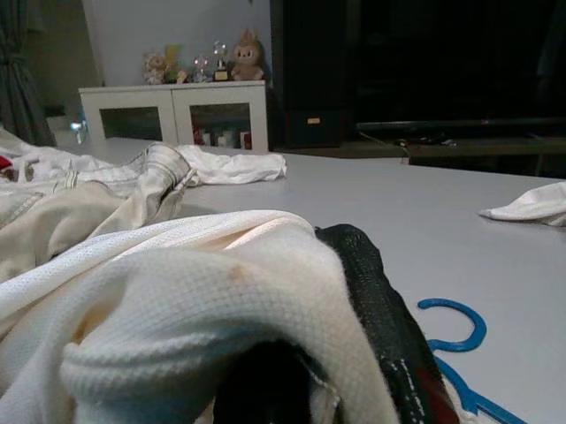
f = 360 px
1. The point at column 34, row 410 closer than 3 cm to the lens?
no
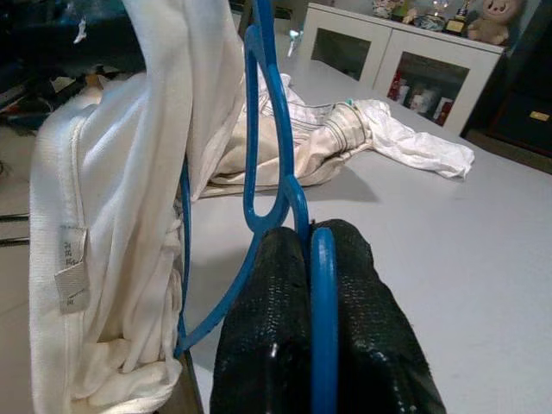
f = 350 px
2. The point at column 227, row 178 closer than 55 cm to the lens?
yes
